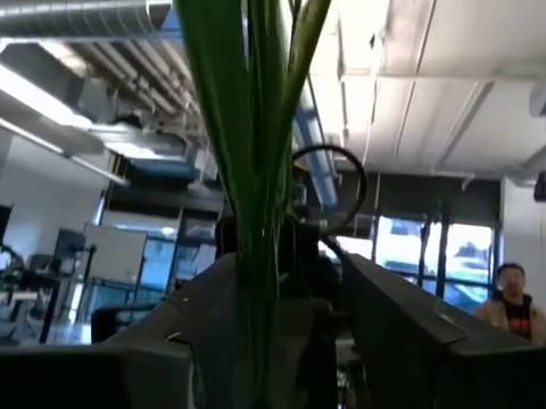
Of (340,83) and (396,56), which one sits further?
(340,83)

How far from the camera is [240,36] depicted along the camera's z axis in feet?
0.275

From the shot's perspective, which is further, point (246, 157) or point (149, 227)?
point (149, 227)

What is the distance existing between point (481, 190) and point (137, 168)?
469.8 cm

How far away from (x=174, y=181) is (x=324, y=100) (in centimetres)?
259.7

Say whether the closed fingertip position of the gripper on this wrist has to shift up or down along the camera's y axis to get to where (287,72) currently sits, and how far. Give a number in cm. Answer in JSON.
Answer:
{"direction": "up", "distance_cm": 5.3}

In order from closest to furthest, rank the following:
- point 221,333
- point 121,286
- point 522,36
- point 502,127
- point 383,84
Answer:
point 221,333
point 522,36
point 383,84
point 502,127
point 121,286

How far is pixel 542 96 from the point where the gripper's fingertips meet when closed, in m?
3.433

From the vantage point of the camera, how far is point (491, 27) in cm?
256.7

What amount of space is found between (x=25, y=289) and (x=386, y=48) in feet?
12.738

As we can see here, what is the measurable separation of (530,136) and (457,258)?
1667mm

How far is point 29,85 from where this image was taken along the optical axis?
284.2cm

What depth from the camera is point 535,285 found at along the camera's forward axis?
4.294m

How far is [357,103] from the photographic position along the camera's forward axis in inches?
145.15

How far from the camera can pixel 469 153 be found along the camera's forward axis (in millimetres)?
4342

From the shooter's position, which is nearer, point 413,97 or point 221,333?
point 221,333

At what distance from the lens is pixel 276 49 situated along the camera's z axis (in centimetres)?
8.9

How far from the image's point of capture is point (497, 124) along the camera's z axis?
3.687m

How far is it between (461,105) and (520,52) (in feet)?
2.467

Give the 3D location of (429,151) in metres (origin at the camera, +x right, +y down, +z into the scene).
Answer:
(1.850, -0.627, 4.437)

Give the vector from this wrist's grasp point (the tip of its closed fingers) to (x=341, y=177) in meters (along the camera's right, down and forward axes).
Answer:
(0.911, -0.378, 4.880)

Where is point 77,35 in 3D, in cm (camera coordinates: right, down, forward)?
(-115.0, -99.6, 211.7)

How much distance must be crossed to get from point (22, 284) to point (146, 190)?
2.090 metres

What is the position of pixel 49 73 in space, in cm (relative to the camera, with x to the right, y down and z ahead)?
(-187.0, -109.9, 299.1)

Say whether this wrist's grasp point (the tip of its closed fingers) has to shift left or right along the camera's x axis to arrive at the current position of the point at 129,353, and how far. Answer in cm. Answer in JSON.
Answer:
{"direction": "left", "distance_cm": 2.0}

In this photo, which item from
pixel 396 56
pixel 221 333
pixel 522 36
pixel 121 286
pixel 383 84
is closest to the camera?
pixel 221 333

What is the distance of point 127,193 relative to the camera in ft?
16.843
